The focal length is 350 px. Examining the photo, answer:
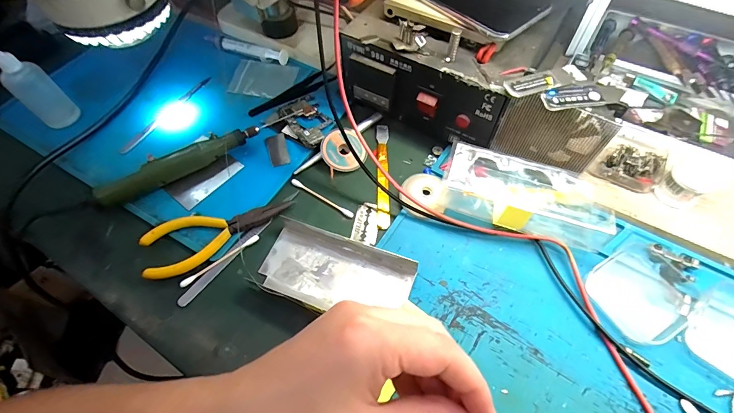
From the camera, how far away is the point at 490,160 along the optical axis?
302 millimetres

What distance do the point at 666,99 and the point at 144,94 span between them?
58.9 centimetres

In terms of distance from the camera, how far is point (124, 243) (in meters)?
0.30

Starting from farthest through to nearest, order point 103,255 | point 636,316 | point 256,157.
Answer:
point 256,157
point 103,255
point 636,316

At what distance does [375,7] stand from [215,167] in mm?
218

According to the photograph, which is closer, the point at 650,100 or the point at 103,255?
the point at 103,255

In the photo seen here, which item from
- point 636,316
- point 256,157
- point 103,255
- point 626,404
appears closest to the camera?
point 626,404

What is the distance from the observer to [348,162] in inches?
13.51

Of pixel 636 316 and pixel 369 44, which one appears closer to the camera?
pixel 636 316

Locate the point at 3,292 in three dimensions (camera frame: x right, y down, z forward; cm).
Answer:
(-95.0, 22.5, 92.3)

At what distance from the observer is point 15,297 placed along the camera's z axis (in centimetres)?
94.3

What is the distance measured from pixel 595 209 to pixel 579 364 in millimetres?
116

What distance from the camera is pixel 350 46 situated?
0.33m

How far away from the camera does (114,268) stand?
0.29 m

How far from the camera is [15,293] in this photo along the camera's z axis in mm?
932

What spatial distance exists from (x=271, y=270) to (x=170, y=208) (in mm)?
116

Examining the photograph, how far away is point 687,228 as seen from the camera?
30.7cm

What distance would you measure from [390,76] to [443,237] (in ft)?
0.50

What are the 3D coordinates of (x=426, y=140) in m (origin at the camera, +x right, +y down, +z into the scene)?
(0.062, -0.069, 0.366)

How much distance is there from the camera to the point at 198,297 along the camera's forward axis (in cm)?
28.4

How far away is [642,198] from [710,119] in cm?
13.2

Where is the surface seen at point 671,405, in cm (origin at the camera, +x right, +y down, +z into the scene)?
(20.3, 13.2, 23.5)

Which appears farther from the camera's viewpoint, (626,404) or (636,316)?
(636,316)
